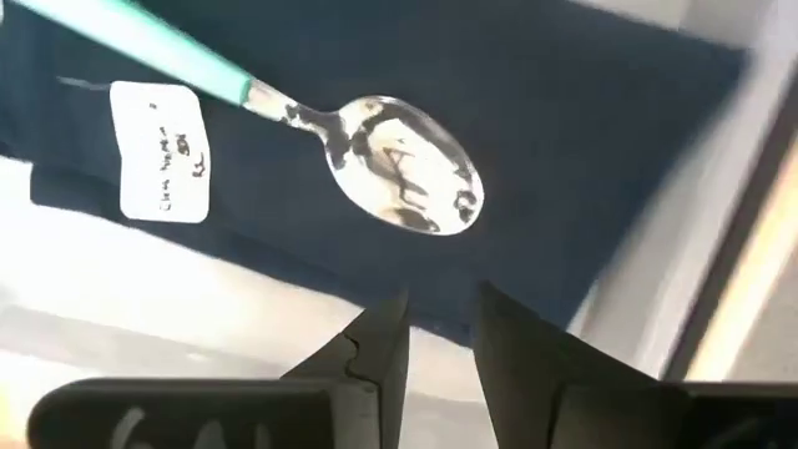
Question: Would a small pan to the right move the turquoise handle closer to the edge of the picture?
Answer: yes

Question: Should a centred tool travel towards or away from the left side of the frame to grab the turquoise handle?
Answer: towards

